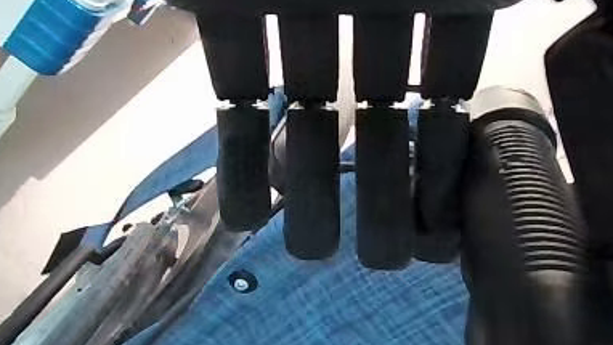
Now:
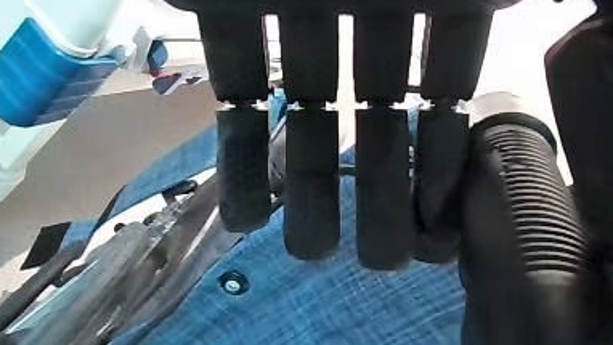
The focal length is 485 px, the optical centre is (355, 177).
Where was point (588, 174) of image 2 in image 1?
on the gripper
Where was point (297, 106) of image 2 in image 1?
on the gripper
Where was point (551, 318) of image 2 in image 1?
on the gripper
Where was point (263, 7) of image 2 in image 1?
on the gripper
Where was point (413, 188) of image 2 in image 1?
moved
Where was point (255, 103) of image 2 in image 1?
on the gripper
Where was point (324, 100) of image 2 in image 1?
on the gripper
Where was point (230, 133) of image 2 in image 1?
on the gripper
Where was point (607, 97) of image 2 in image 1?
on the gripper
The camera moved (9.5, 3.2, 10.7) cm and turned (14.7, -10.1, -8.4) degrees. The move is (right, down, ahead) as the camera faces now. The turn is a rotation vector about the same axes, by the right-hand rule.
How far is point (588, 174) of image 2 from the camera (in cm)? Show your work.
Match in image 1: it moves with the camera, so can't triangulate
Depth ≈ 7.0 cm
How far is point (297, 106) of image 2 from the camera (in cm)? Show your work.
Match in image 1: it moves with the camera, so can't triangulate
Depth ≈ 11.6 cm
